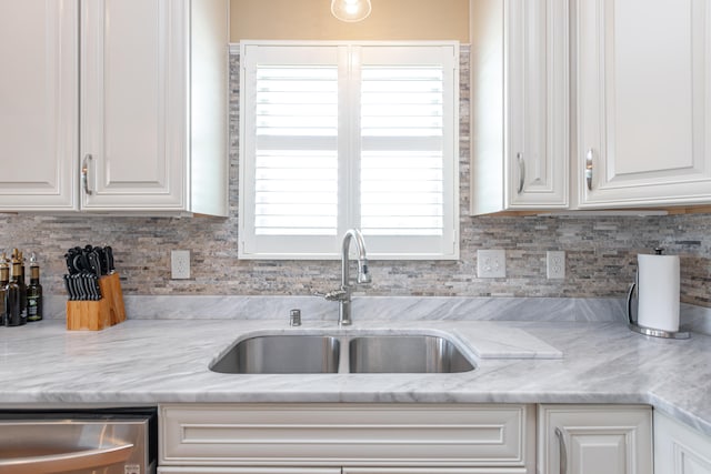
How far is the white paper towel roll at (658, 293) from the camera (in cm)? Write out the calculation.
Endpoints: (658, 254), (657, 330)
Actual size ≈ 26.7 cm
Size in pixels = √((658 - 657)² + (330 - 254)²) = 76 px
Focal length ≈ 400 px
Distance = focal length · actual size / size in pixels = 400 · 26.7 / 76 = 140.5 cm
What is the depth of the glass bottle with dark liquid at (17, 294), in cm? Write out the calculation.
Endpoints: (17, 253), (15, 326)
Actual size ≈ 28.4 cm
Size in pixels = √((17 - 15)² + (326 - 253)²) = 73 px
Distance = focal length · actual size / size in pixels = 400 · 28.4 / 73 = 155.6 cm
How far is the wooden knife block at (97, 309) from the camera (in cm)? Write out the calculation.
Endpoints: (65, 306), (125, 306)
Actual size ≈ 22.2 cm
Size in pixels = 125 - 65 = 60 px
Distance = focal length · actual size / size in pixels = 400 · 22.2 / 60 = 148.0 cm
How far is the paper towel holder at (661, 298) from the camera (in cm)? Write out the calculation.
Endpoints: (659, 247), (670, 339)
Actual size ≈ 33.5 cm
Size in pixels = √((670 - 659)² + (339 - 247)²) = 93 px
Distance = focal length · actual size / size in pixels = 400 · 33.5 / 93 = 144.1 cm
